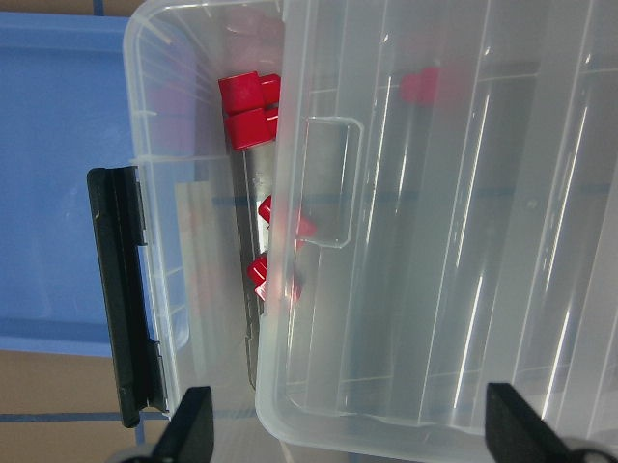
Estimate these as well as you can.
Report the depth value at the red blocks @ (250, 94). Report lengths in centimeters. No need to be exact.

41 cm

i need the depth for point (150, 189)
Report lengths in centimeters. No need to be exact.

29 cm

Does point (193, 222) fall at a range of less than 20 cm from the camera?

No

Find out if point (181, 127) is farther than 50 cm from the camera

No

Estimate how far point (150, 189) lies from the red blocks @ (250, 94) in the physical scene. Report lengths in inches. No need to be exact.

6 in

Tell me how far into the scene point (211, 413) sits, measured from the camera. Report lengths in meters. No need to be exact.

0.15 m

